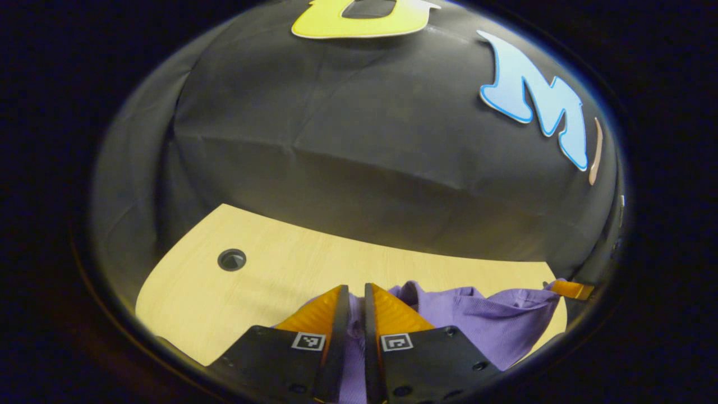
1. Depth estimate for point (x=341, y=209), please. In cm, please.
36.6
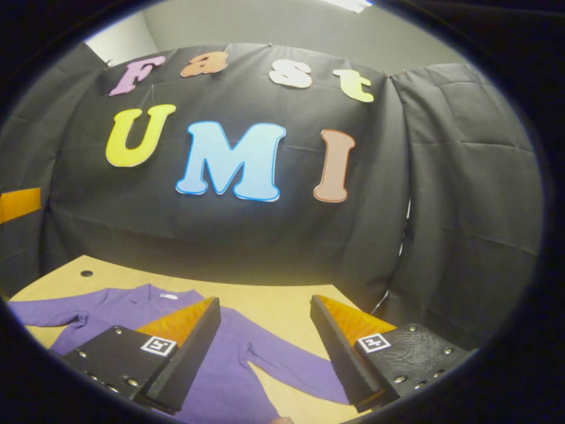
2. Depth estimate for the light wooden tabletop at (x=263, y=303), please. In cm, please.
49.7
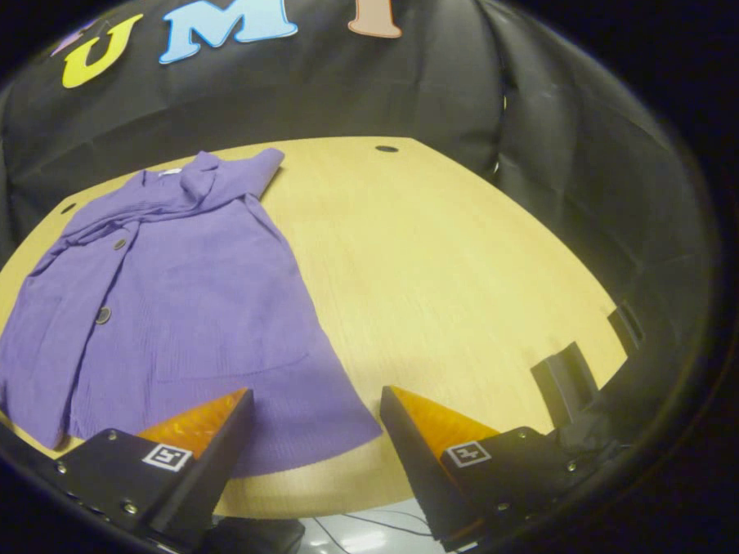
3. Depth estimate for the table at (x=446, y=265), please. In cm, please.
25.0
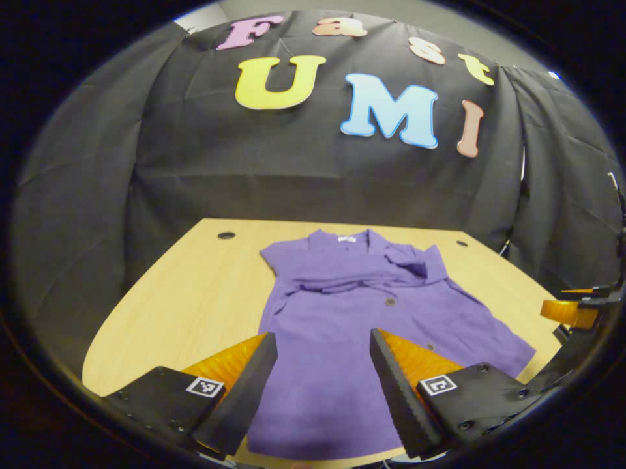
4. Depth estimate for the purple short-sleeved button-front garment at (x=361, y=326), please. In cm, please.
30.8
